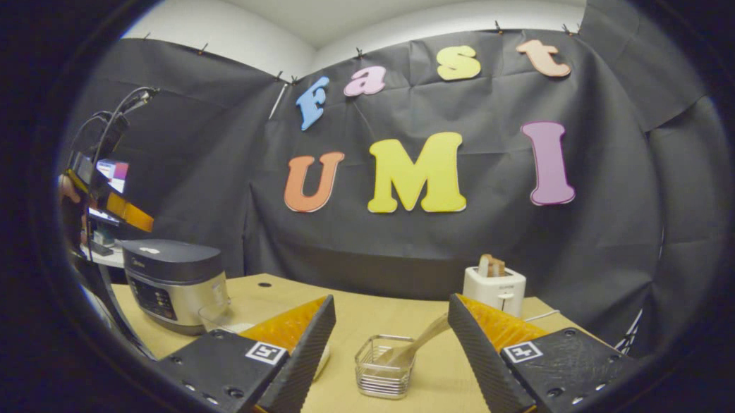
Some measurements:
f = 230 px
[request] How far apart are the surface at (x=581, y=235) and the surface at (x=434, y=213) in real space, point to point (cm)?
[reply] 52.3 centimeters.
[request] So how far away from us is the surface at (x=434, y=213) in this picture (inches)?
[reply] 28.8 inches.
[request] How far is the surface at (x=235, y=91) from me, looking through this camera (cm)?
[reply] 107.7 centimeters.
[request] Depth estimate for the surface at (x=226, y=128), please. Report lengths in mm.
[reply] 1067 millimeters.
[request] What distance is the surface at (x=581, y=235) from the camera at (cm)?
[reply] 49.4 centimeters.
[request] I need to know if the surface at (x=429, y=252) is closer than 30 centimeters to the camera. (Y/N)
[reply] N.
